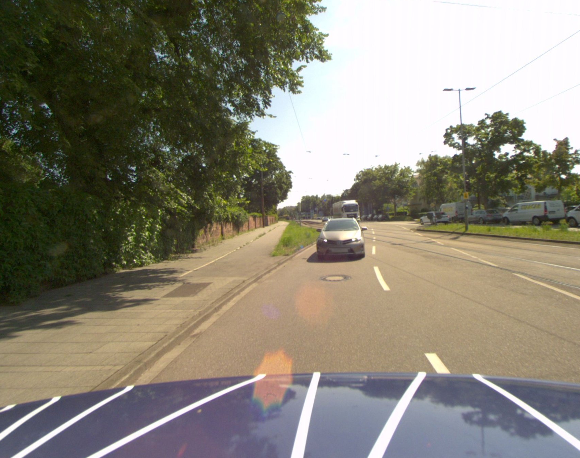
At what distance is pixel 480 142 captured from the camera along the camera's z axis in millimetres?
33040

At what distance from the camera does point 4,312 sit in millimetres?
6102

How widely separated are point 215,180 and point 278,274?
11.1 ft

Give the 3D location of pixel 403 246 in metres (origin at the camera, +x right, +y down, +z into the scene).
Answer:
(5.81, 0.86, 15.31)

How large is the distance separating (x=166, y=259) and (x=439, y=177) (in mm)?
41293

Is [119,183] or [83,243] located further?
[119,183]

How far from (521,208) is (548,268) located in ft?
69.5

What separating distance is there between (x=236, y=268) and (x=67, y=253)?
14.7ft

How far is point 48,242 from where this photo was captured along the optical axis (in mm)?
7152

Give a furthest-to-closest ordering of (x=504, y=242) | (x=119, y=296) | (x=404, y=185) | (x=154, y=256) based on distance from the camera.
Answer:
(x=404, y=185) > (x=504, y=242) > (x=154, y=256) > (x=119, y=296)

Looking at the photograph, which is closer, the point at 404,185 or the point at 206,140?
the point at 206,140

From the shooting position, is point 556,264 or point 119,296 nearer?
point 119,296

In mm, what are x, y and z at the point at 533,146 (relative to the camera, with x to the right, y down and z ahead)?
(25604, -8672, 30045)

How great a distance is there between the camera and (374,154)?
19373mm

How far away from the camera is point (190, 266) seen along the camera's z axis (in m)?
11.2

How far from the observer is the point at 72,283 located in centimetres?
784

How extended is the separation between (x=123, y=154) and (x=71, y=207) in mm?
3787

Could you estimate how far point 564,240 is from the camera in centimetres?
1178

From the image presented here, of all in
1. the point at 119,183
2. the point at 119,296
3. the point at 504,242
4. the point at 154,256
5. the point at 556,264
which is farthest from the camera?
the point at 504,242

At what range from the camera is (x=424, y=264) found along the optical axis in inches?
384

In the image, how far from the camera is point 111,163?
9.59 metres

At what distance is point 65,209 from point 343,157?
15862 millimetres

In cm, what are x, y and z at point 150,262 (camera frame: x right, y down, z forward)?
(-493, 118, 1183)
